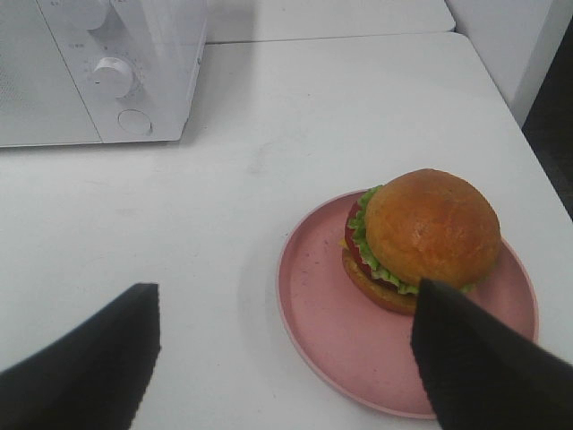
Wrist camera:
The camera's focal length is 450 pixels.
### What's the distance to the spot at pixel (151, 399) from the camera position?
35.1 centimetres

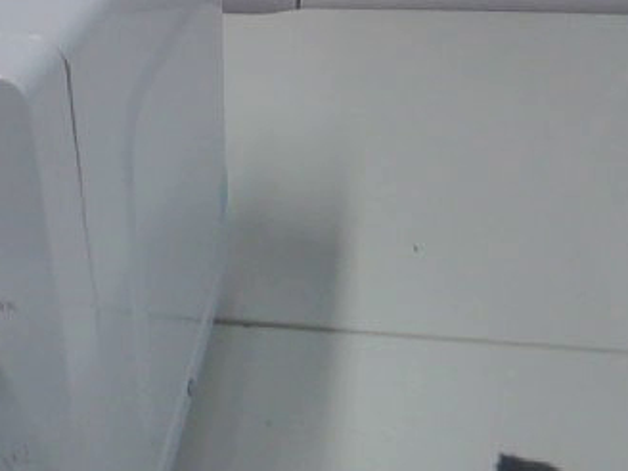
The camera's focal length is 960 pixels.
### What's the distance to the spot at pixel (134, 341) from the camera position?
36.7 centimetres

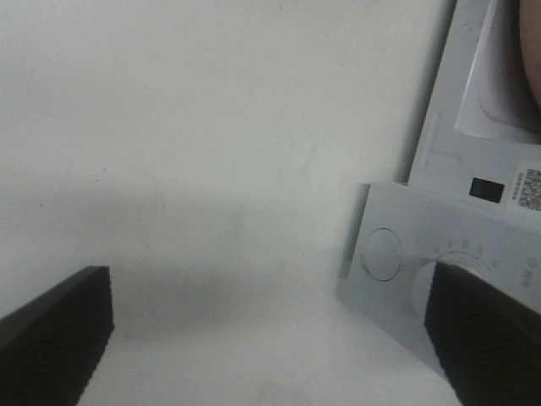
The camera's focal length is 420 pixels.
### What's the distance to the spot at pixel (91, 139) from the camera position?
23.8 centimetres

